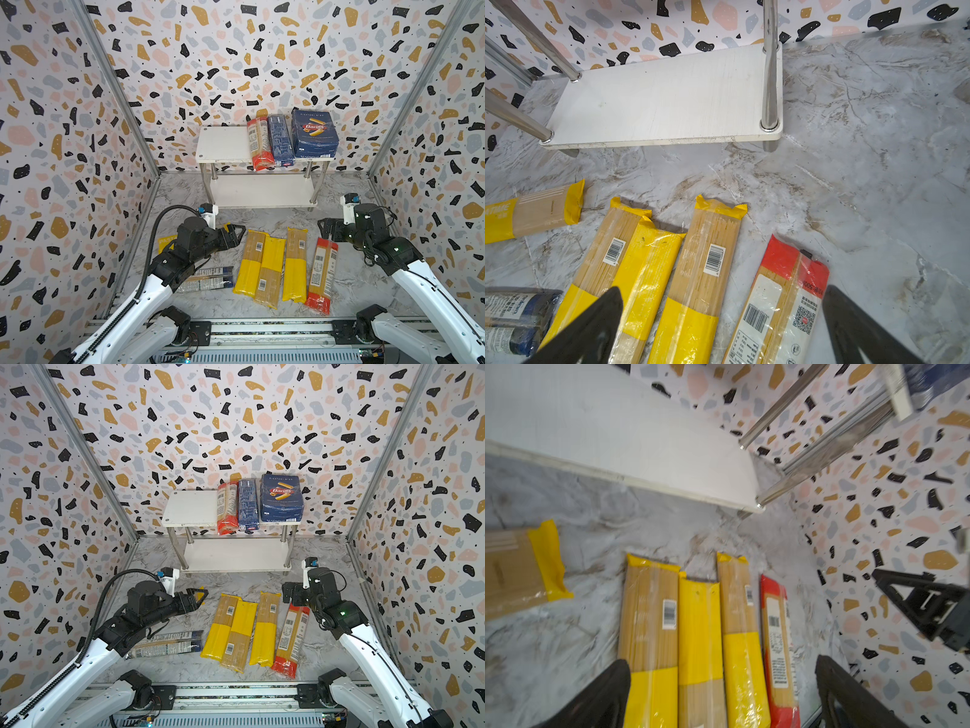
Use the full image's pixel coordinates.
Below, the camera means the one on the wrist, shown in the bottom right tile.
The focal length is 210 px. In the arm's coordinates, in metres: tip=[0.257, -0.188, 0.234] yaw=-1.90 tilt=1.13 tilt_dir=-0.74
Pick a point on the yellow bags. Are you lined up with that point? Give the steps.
Yellow bags: at (698, 646)
Where the gripper would land if it went straight down: (598, 677)
Offset right in the image ≈ 0.116 m
Offset up in the image ≈ 0.035 m
Image right, in the arm's axes = (cos(yaw), sin(yaw)) = (cos(-1.90), sin(-1.90)) = (-0.323, -0.946)
Image up, in the arm's axes = (-sin(yaw), cos(yaw)) = (0.946, -0.323)
Move = offset right × image right + offset up × image up = 0.116 × (-0.323, -0.946) + 0.035 × (0.946, -0.323) = (-0.004, -0.121) m
New position = tip + move = (0.257, -0.188) + (-0.004, -0.121) = (0.253, -0.309) m
Length of the move = √((-0.004)² + (-0.121)²) = 0.121 m
Lined up (within 0.02 m)? 0.121 ≥ 0.02, so no
